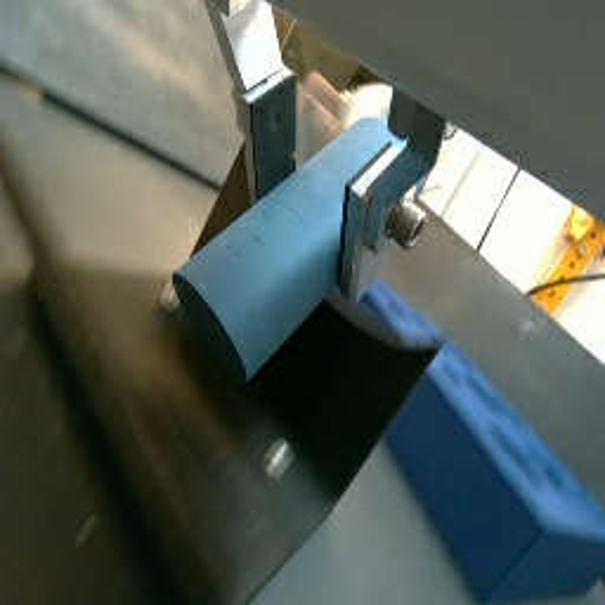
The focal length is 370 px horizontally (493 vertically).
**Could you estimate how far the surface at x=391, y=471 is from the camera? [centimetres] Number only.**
23.1

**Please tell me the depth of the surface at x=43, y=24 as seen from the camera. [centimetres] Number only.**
26.3

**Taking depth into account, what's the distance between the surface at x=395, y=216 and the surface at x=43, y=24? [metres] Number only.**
0.292

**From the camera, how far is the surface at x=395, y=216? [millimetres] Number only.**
110

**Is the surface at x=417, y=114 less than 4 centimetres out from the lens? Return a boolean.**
false

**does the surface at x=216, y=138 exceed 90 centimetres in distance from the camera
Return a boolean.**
false

